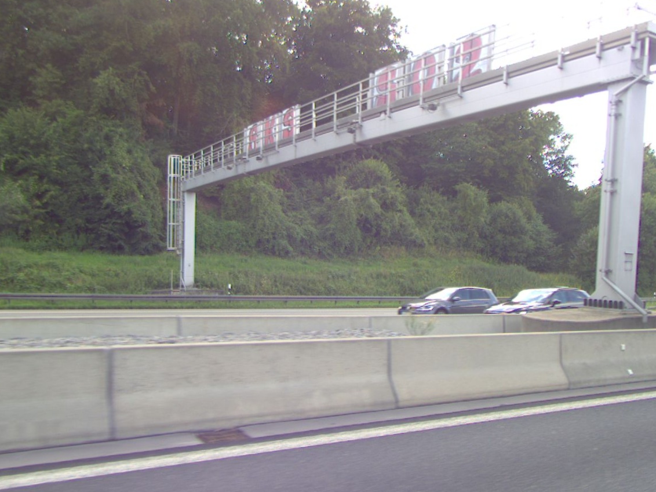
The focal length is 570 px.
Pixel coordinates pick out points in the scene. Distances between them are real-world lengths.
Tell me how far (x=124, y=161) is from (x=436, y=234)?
3391 centimetres

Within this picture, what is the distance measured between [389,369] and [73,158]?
4268 cm

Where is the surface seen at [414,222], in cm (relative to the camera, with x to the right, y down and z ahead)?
(914, -233, 6129)

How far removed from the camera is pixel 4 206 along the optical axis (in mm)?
38985

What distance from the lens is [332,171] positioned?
66385 mm

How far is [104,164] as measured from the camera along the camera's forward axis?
135ft

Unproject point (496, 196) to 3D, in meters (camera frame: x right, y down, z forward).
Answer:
(22.17, -6.14, 76.71)

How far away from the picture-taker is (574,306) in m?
12.1

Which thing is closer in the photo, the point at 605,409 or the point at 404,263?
the point at 605,409

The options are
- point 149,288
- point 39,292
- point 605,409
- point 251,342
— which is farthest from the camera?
point 149,288

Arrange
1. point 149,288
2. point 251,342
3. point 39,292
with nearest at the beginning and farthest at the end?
1. point 251,342
2. point 39,292
3. point 149,288

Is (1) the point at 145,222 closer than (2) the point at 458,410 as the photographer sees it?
No

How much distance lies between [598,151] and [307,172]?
54708 mm

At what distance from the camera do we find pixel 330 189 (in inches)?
2212

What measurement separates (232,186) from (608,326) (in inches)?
1721

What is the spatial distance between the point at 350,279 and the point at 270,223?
9512mm

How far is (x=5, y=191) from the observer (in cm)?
3931

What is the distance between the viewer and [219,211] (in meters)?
50.1

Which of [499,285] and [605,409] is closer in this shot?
[605,409]

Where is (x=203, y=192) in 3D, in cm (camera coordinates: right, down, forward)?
(-1166, -477, 5359)

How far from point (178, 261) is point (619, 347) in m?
28.4

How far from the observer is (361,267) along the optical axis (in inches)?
1876

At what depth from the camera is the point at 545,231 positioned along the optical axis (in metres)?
78.8
